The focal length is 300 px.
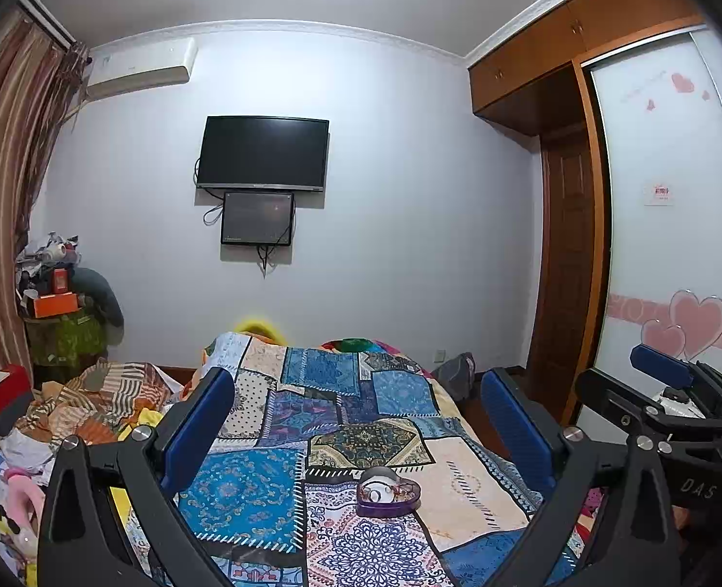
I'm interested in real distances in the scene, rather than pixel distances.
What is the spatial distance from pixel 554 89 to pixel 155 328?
2830 mm

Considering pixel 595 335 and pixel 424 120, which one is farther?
pixel 424 120

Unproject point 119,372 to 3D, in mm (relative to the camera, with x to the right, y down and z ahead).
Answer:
(-995, 337, 897)

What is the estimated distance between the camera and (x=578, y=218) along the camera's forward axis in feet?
5.448

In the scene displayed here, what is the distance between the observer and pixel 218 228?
1.524 metres

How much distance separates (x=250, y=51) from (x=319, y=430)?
2127mm

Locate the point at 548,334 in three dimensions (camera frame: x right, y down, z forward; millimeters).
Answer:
(1441, 325, 1953)

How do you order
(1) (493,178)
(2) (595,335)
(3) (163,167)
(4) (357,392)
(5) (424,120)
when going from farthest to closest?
1. (1) (493,178)
2. (5) (424,120)
3. (3) (163,167)
4. (2) (595,335)
5. (4) (357,392)

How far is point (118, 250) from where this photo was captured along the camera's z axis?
1353mm

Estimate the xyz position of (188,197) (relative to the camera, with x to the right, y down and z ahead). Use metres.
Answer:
(-0.996, -0.547, 1.444)

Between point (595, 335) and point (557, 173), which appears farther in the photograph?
point (557, 173)

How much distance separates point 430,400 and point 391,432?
14.92 inches

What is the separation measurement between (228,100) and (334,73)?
70.5 centimetres

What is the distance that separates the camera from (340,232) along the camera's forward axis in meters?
1.707

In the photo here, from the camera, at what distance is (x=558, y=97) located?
124.2 centimetres

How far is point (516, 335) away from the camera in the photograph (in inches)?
86.81

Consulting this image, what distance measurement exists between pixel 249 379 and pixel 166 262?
1.122m

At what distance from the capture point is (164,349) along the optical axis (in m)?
1.516

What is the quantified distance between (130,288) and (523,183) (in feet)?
9.492

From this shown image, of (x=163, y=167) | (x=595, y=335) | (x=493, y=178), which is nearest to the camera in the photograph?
(x=595, y=335)

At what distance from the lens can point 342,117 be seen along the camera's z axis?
5.255 feet

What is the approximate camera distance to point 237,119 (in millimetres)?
1378
